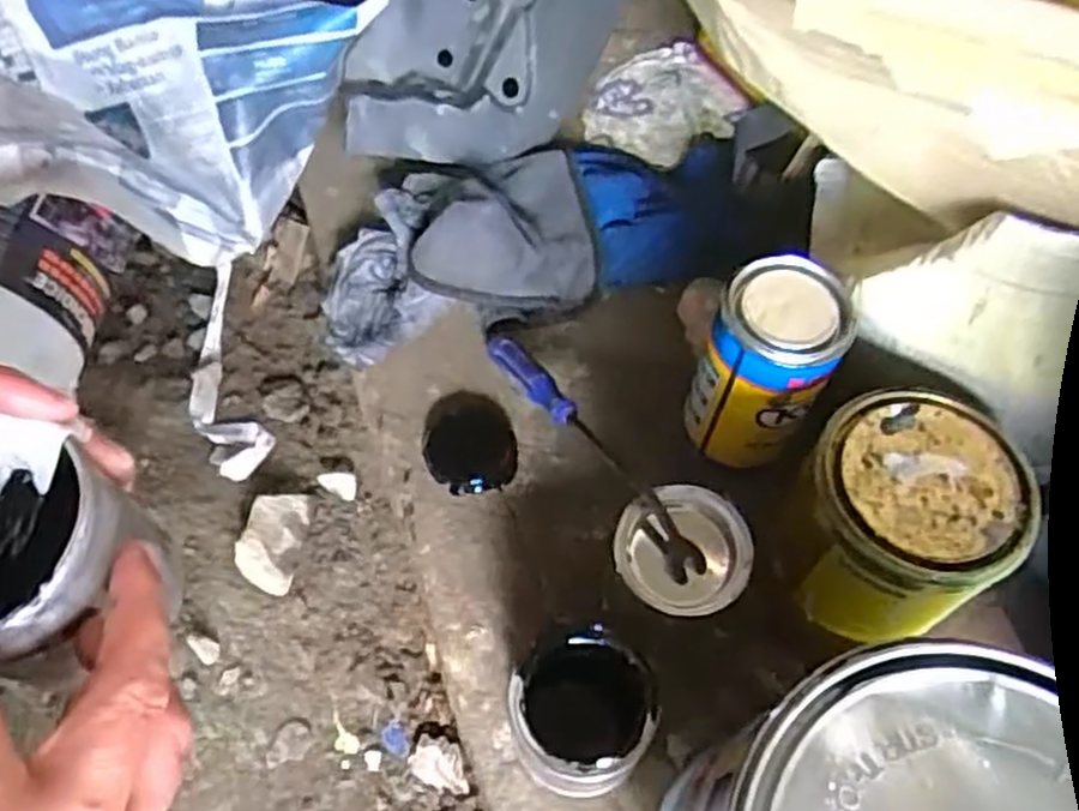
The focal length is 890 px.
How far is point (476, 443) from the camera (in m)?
0.58
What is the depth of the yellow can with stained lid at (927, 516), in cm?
46.2
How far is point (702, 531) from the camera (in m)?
0.47
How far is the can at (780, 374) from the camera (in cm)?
52.8
